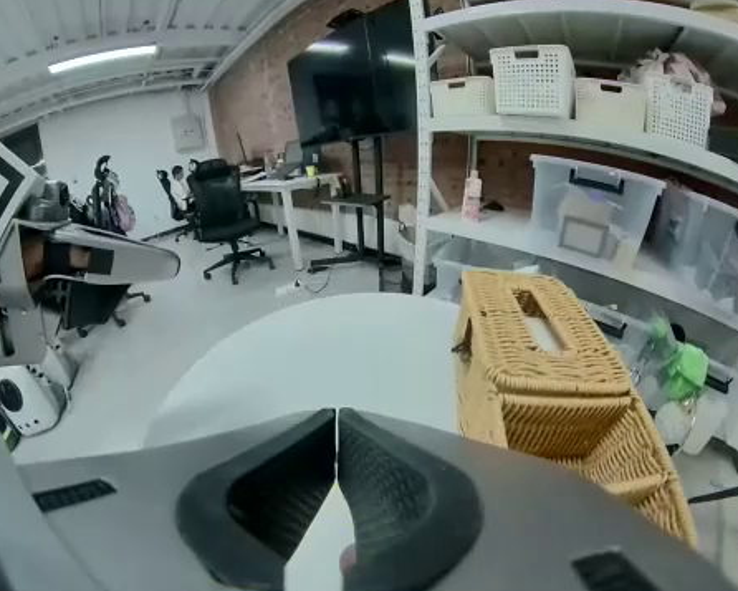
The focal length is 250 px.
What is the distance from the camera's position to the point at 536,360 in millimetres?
167

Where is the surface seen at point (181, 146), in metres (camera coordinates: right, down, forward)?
(-3.447, -2.827, 3.507)

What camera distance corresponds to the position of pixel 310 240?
112.10 inches

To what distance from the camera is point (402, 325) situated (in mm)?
371

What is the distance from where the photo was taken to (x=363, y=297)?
442mm

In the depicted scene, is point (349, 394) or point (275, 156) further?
point (275, 156)

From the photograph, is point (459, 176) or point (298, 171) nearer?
point (459, 176)

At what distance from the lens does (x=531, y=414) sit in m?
0.146

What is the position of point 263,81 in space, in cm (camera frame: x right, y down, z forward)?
(-122.8, -264.4, 235.0)

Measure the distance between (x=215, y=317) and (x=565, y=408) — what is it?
1870 mm

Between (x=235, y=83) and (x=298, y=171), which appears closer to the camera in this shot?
(x=298, y=171)

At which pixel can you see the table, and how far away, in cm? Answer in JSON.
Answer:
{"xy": [306, 355], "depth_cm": 31.8}

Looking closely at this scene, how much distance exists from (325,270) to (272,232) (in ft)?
5.509

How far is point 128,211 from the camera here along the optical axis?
210.8 centimetres

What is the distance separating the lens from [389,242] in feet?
7.167

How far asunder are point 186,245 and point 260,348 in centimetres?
389.7

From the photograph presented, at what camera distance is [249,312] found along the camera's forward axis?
1610mm

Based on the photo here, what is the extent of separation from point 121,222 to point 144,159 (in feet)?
7.275
